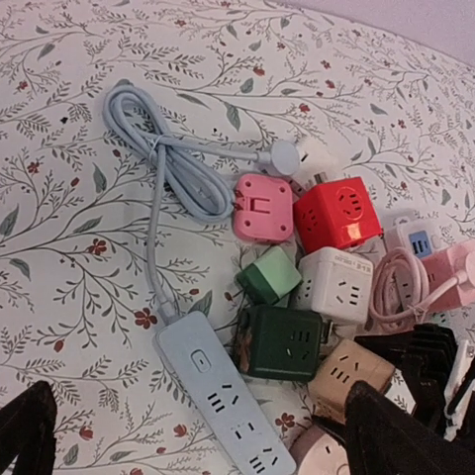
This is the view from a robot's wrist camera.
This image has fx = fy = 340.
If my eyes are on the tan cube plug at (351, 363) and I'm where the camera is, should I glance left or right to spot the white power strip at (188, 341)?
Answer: left
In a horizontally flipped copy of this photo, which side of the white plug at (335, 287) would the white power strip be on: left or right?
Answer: right
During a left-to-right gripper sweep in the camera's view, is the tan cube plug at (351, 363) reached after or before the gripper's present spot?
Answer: after
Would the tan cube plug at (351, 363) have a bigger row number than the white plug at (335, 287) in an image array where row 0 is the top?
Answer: yes
